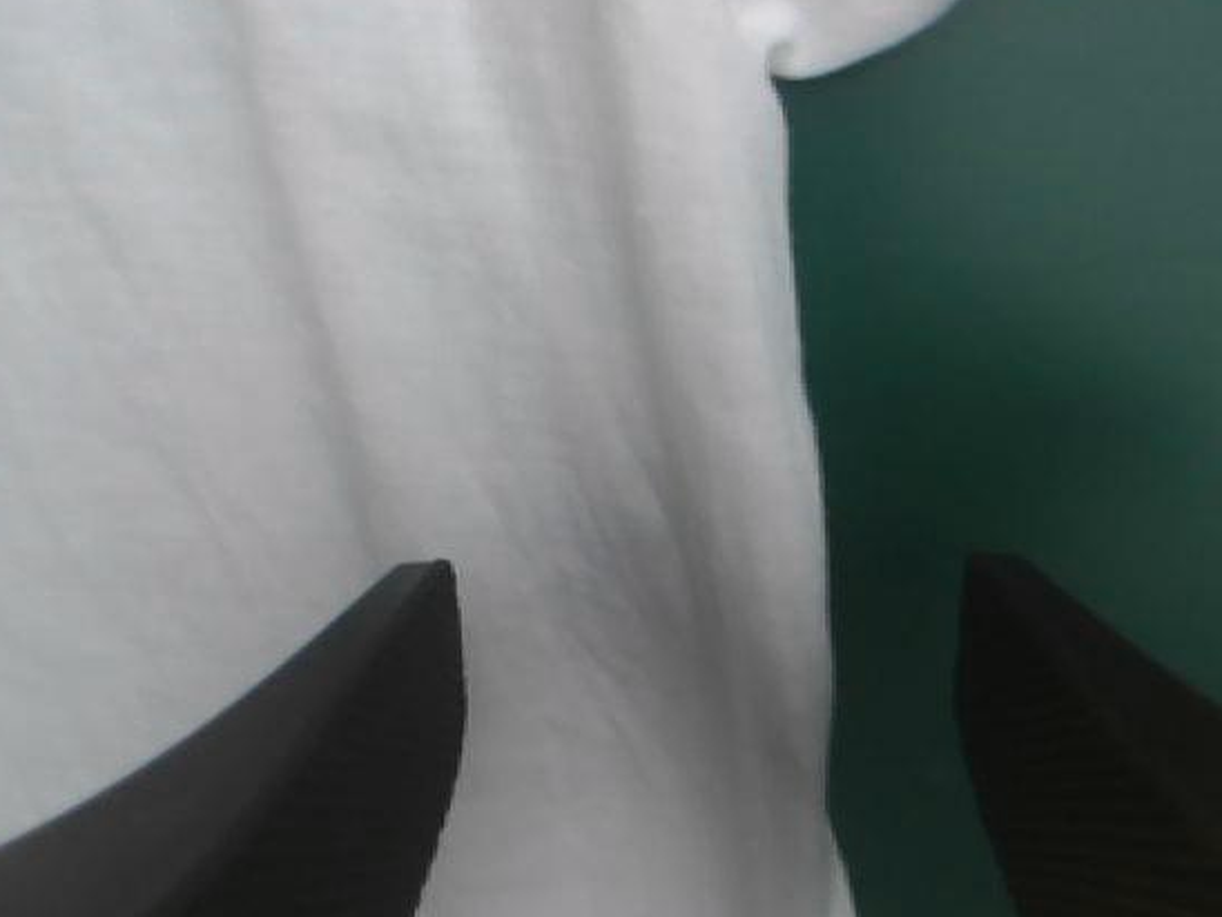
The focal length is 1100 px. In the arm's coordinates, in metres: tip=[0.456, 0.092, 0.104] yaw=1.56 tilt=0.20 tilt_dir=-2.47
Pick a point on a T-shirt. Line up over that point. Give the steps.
T-shirt: pixel (382, 248)
Spot straight below the gripper: (712, 571)
Gap right in the picture ≈ -0.040 m
Gap up in the picture ≈ 0.041 m
Picture right, in the arm's axes = (cos(yaw), sin(yaw)) = (cos(1.56), sin(1.56)) = (0.011, 1.000)
Picture up, in the arm's axes = (-sin(yaw), cos(yaw)) = (-1.000, 0.011)
Move = gap right × picture right + gap up × picture up = -0.040 × (0.011, 1.000) + 0.041 × (-1.000, 0.011) = (-0.041, -0.040) m
New position = tip + move = (0.456, 0.092) + (-0.041, -0.040) = (0.415, 0.052) m
Length of the move = √((-0.041)² + (-0.040)²) = 0.057 m
Lined up before moving (within 0.02 m)? 0.057 ≥ 0.02, so no
